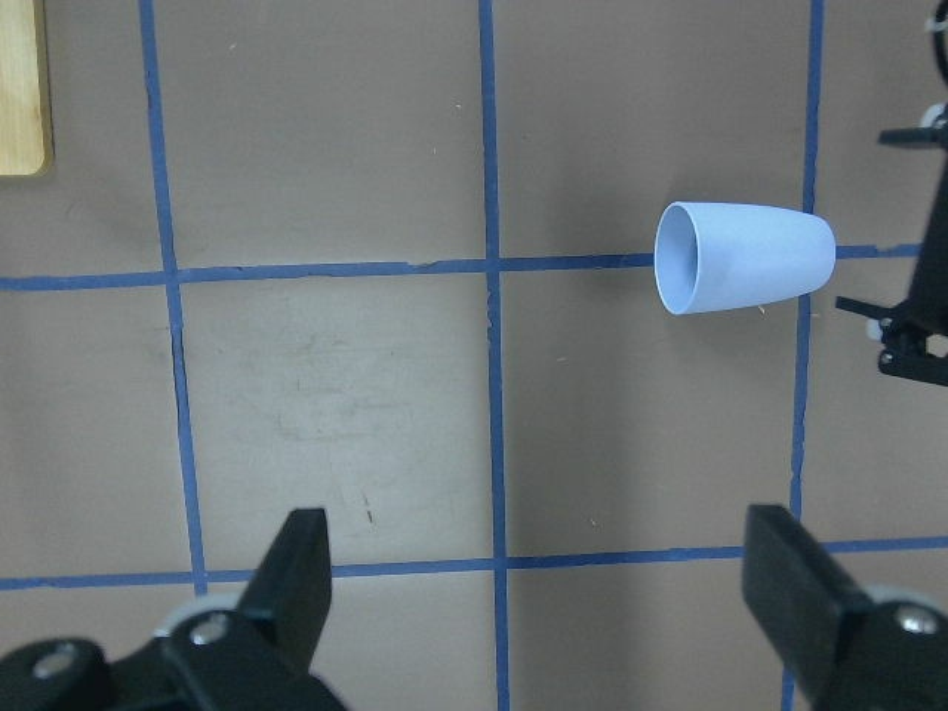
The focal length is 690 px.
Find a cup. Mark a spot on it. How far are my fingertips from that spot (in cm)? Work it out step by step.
Where the fingertips would meet: at (535, 521), depth ≈ 15.9 cm
Cup: at (726, 255), depth ≈ 44.6 cm
Forward = object depth - fingertip depth = 44.6 - 15.9 = 28.7 cm
Right of the fingertips ≈ 14.3 cm
Down from the fingertips ≈ -10.2 cm
Total distance = sqrt(forward^2 + right^2 + down^2) = sqrt(28.7^2 + 14.3^2 + (-10.2)^2) = 33.6 cm
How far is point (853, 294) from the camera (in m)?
0.529
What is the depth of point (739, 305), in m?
0.470
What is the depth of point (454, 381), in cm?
52.8
